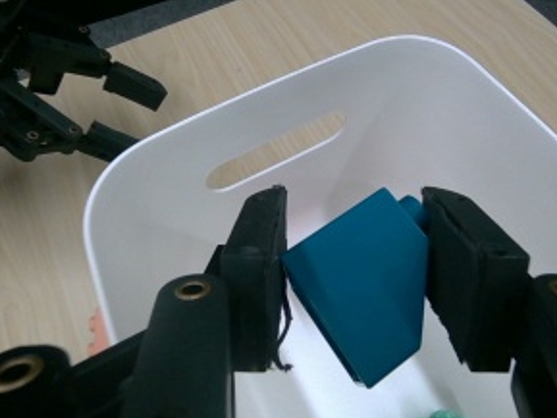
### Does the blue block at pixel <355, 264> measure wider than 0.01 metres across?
yes

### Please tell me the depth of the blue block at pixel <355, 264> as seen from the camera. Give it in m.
0.090

